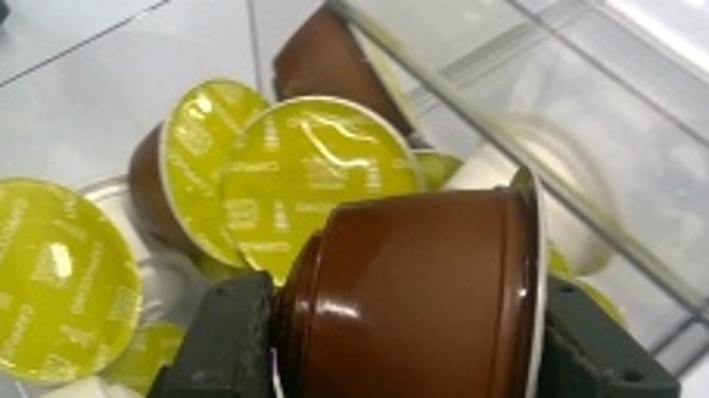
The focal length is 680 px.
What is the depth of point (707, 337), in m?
0.122
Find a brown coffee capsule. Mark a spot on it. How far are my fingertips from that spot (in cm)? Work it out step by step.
Where the fingertips would meet: at (381, 337), depth ~ 11.2 cm
Brown coffee capsule: at (408, 306), depth ~ 8.6 cm
Forward = object depth - fingertip depth = 8.6 - 11.2 = -2.6 cm
Right of the fingertips ~ 0.1 cm
Down from the fingertips ~ -0.6 cm
Distance = sqrt(forward**2 + right**2 + down**2) = sqrt((-2.6)**2 + 0.1**2 + (-0.6)**2) = 2.7 cm
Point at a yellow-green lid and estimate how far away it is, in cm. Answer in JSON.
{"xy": [35, 278], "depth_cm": 16.3}
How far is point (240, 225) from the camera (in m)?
0.181
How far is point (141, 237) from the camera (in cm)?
19.7
